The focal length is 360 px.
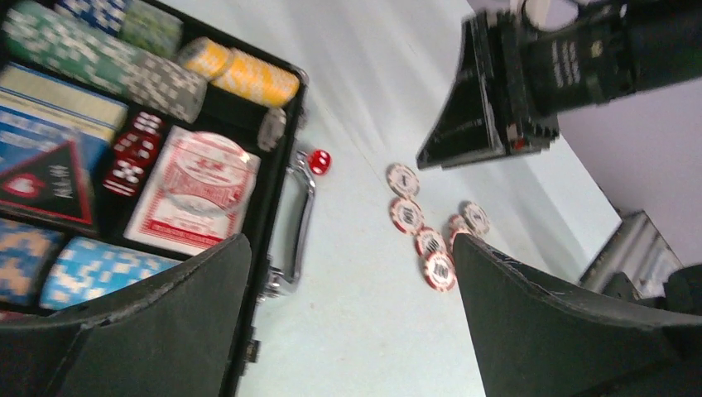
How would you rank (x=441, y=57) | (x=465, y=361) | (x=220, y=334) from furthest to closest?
(x=441, y=57) → (x=465, y=361) → (x=220, y=334)

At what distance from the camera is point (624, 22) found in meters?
0.205

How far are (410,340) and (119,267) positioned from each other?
0.229 meters

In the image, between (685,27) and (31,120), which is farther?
(31,120)

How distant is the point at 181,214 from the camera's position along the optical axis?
0.770ft

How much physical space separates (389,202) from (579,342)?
30.0 centimetres

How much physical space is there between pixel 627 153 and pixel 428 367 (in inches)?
22.92

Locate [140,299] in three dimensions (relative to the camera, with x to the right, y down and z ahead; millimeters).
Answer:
(-48, 23, 80)

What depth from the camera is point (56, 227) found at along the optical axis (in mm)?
192

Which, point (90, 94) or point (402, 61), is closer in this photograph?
point (90, 94)

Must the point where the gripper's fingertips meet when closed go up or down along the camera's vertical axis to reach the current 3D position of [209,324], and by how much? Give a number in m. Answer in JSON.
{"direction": "down", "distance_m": 0.020}

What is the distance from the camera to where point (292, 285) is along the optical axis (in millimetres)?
266

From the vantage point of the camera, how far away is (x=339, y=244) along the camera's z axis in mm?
316

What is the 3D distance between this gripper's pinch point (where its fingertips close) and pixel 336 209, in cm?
18.0

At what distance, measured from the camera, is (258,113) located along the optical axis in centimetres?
30.6

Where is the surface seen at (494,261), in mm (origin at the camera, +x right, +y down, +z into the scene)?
(42, 19, 107)

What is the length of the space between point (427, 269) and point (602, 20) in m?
0.234

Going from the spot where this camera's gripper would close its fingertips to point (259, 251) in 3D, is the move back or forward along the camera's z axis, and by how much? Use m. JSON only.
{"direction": "forward", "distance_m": 0.091}

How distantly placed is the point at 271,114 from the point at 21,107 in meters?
0.159

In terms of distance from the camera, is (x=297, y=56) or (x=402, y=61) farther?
(x=402, y=61)

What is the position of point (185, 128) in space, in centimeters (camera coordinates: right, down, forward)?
(-12.5, -5.3, 26.3)

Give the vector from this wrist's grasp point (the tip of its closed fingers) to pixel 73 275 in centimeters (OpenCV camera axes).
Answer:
(-13.9, 2.1, 2.8)

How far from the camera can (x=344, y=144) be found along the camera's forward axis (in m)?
0.369

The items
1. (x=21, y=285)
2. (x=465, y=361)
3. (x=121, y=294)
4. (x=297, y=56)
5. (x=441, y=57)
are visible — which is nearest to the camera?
(x=121, y=294)

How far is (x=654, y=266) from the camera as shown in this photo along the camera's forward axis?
579mm

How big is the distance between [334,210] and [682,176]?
62.8 cm

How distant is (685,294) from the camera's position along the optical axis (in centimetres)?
36.5
